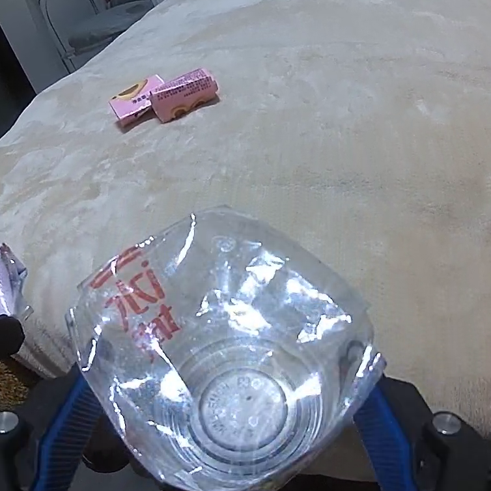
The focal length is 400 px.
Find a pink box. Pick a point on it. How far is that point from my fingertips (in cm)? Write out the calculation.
Where the fingertips would meet: pixel (226, 355), depth ≈ 12.9 cm
Pink box: pixel (189, 90), depth ≈ 36.7 cm
Ahead = object depth - fingertip depth = 36.7 - 12.9 = 23.8 cm
Right of the fingertips ≈ -3.3 cm
Down from the fingertips ≈ -18.6 cm
Total distance = √(ahead² + right² + down²) = √(23.8² + (-3.3)² + (-18.6)²) = 30.4 cm
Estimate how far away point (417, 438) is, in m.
0.069
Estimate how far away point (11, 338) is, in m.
0.144
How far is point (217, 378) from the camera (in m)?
0.084
